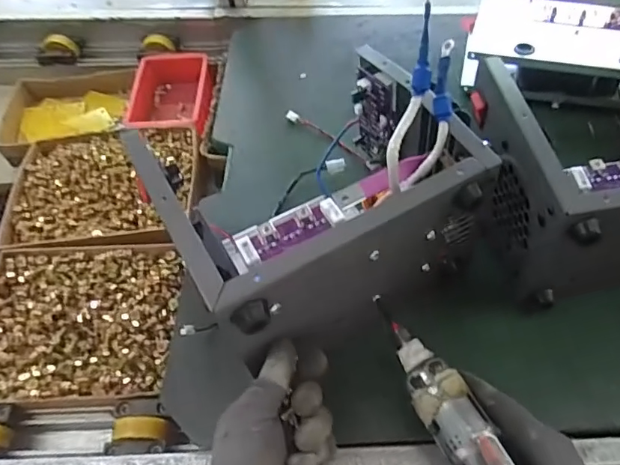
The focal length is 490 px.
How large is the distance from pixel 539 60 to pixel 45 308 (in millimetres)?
597

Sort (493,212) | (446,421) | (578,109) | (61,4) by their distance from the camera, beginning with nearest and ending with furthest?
1. (446,421)
2. (493,212)
3. (578,109)
4. (61,4)

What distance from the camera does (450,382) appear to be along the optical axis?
1.166 ft

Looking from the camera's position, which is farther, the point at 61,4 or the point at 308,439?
the point at 61,4

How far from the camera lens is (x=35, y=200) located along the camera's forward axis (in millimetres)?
630

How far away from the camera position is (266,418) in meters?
0.35

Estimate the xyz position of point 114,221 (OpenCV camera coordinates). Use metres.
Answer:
(-0.220, -0.015, 0.606)

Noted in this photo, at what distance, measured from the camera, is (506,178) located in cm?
41.0

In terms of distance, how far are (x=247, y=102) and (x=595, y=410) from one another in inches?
20.10

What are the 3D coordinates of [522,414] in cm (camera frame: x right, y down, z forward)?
(15.3, 13.0, 34.0)

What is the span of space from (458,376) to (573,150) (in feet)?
1.31

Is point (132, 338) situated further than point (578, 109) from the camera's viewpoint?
No

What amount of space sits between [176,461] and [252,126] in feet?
1.20

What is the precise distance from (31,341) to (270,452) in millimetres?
306

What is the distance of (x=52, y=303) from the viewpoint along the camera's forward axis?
21.61 inches

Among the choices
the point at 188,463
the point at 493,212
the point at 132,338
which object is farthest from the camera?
the point at 132,338

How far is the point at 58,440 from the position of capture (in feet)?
1.67

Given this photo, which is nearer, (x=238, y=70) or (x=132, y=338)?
(x=132, y=338)

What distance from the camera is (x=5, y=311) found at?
21.71 inches

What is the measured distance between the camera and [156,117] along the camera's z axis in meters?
0.76

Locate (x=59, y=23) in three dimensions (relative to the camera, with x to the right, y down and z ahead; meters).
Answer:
(-0.370, -0.318, 0.794)

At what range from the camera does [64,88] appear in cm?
78.0

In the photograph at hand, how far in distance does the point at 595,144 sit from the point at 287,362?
0.48 metres
